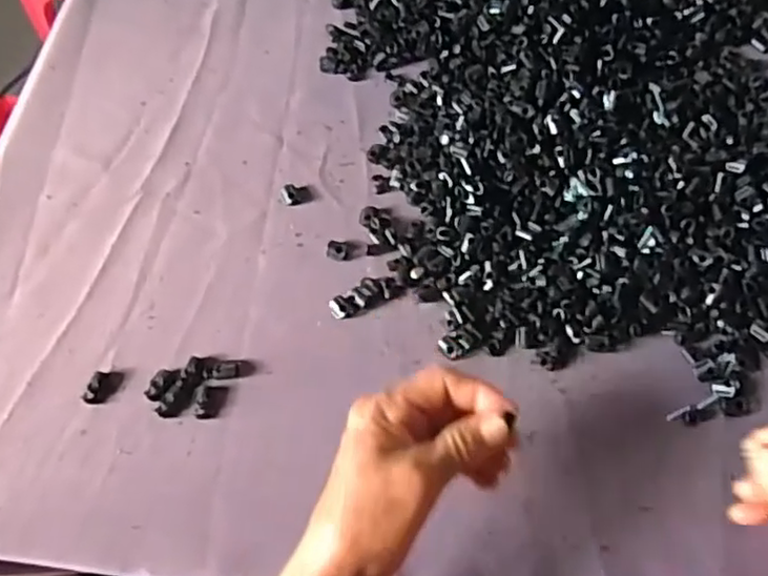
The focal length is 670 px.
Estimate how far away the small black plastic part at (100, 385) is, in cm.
43.0
